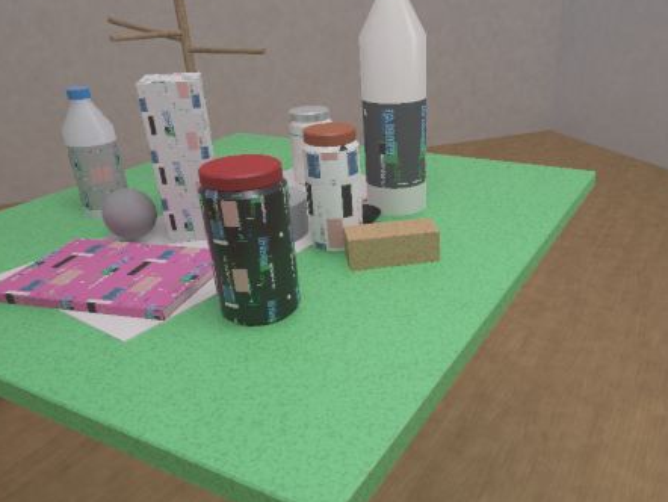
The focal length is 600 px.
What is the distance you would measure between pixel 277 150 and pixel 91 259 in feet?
1.837

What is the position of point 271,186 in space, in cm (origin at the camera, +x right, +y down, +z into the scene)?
(-5.6, -5.8, 55.4)

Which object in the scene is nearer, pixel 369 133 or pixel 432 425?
pixel 369 133

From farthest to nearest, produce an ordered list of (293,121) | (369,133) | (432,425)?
(432,425), (293,121), (369,133)

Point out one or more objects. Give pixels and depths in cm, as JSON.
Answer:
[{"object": "jar", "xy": [331, 183], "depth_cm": 70.2}, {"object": "box", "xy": [177, 147], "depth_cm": 76.1}, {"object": "book", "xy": [109, 278], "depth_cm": 69.3}]

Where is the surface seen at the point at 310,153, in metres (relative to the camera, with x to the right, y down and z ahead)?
(-0.025, -0.111, 0.697)

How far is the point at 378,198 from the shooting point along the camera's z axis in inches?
33.49

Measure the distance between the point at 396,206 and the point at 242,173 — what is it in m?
0.345

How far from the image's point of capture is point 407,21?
29.95 inches

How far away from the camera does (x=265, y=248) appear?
56.3 cm

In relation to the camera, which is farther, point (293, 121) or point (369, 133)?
point (293, 121)

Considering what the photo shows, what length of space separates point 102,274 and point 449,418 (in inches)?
49.58

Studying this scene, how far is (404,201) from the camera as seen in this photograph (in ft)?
2.761

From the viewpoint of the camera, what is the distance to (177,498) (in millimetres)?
1527

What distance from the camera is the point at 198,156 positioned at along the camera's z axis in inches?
30.23

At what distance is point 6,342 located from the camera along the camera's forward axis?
1.997 ft

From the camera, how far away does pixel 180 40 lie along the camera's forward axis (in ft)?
2.984

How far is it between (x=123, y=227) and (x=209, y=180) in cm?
29.9
